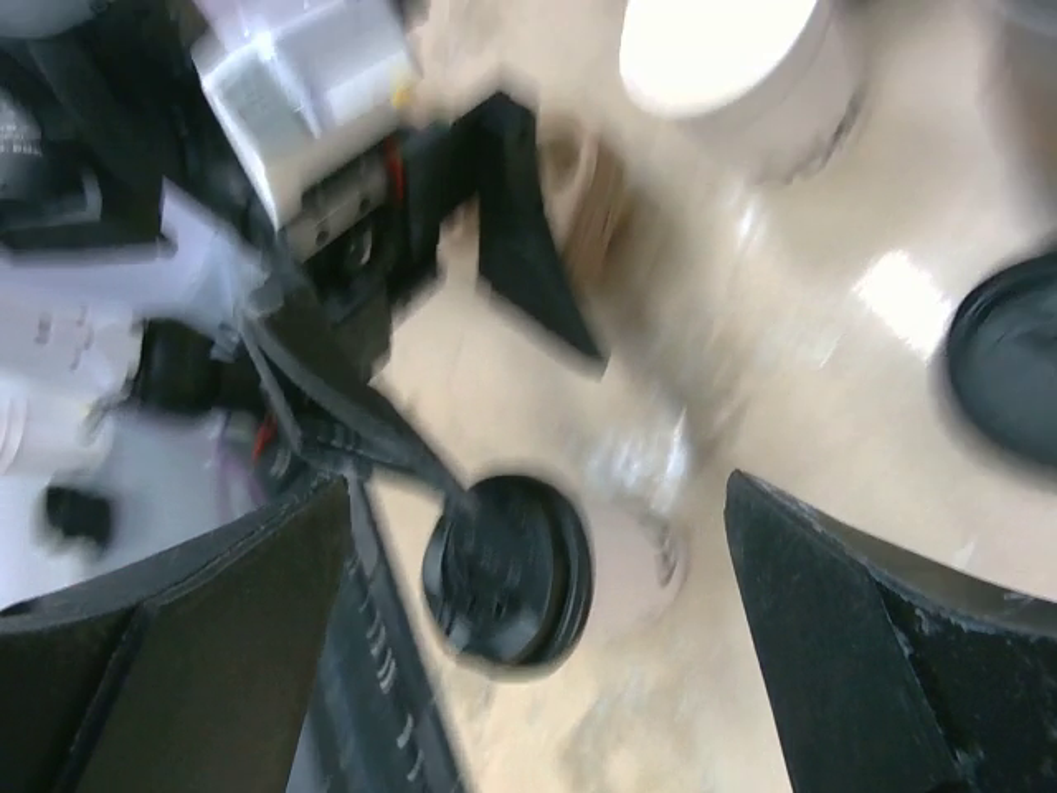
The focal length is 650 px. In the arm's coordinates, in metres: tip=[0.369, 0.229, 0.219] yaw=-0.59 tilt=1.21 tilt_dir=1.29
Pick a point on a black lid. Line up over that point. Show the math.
Black lid: at (507, 574)
Where the gripper would land: (820, 521)
Error right in the picture ≈ -0.093 m
Error up in the picture ≈ -0.023 m
Picture right, in the arm's axes = (cos(yaw), sin(yaw)) = (cos(-0.59), sin(-0.59)) = (0.831, -0.556)
Picture up, in the arm's axes = (-sin(yaw), cos(yaw)) = (0.556, 0.831)
Move = error right * picture right + error up * picture up = -0.093 * (0.831, -0.556) + (-0.023) * (0.556, 0.831) = (-0.090, 0.033) m
Target = tip + move = (0.369, 0.229) + (-0.090, 0.033) = (0.279, 0.262) m
Length of the move = sqrt((-0.090)^2 + 0.033^2) = 0.096 m
Lined up already (within 0.02 m)? 0.096 >= 0.02, so no
